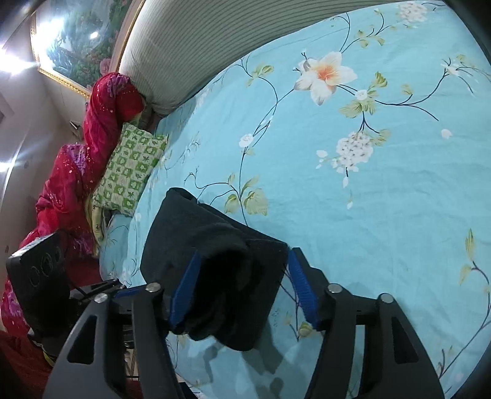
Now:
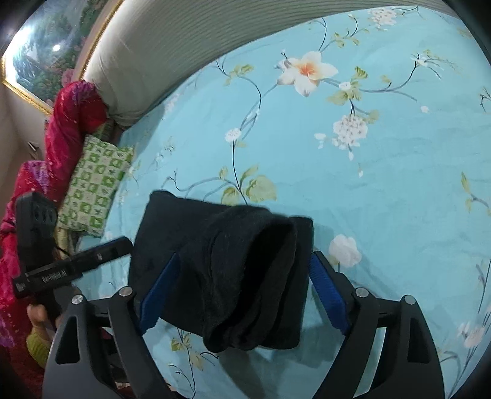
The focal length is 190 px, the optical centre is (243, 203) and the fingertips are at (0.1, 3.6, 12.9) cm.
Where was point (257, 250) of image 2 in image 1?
[217, 267]
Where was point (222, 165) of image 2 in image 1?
[231, 171]
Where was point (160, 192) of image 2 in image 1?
[175, 190]
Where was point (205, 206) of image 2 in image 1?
[201, 214]
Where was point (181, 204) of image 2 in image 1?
[185, 207]
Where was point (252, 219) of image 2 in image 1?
[215, 242]
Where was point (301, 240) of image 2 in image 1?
[265, 262]
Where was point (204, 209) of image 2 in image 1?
[198, 217]
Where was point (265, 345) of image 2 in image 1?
[222, 341]
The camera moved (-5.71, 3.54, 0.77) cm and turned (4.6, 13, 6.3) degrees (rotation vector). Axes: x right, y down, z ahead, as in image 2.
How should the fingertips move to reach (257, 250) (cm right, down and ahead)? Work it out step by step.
Same point in image 1: (217, 267)
Lens distortion: small
Corrected for the turn = (217, 267) rotated by (-4.6, -13, -6.3) degrees = (178, 294)
Shift in x = 178 − 257 = -79 px
Pixels from centre = 178 − 243 = -65 px
Depth = (focal length × move right − pixels from centre × move ahead) / shift = (190 × (-5.71) − (-65) × 0.77) / (-79) = (-1084.9 − (-50.05)) / (-79) = -1034.85 / (-79) = 13.1 cm
Right of the camera = (x − centre x) × depth / focal length = (257 − 243) × 13.1 / 190 = 1.0 cm
Down from the camera = (y − centre y) × depth / focal length = (250 − 203) × 13.1 / 190 = 3.2 cm
From the fingertips = (right, down, depth) − fingertips = (1.0, 3.2, 13.1) − (0.1, 3.6, 12.9) = (0.9, -0.4, 0.2) cm
Between the fingers? yes
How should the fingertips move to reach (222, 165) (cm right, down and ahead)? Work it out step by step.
Same point in image 1: (231, 171)
Lens distortion: small
Corrected for the turn = (231, 171) rotated by (-4.6, -13, -6.3) degrees = (184, 189)
Shift in x = 184 − 222 = -38 px
Pixels from centre = 184 − 243 = -59 px
Depth = (focal length × move right − pixels from centre × move ahead) / shift = (190 × (-5.71) − (-59) × 0.77) / (-38) = (-1084.9 − (-45.43)) / (-38) = -1039.47 / (-38) = 27.4 cm
Right of the camera = (x − centre x) × depth / focal length = (222 − 243) × 27.4 / 190 = -3.0 cm
Down from the camera = (y − centre y) × depth / focal length = (165 − 203) × 27.4 / 190 = -5.5 cm
From the fingertips = (right, down, depth) − fingertips = (-3.0, -5.5, 27.4) − (0.1, 3.6, 12.9) = (-3.1, -9.1, 14.5) cm
Between the fingers? no
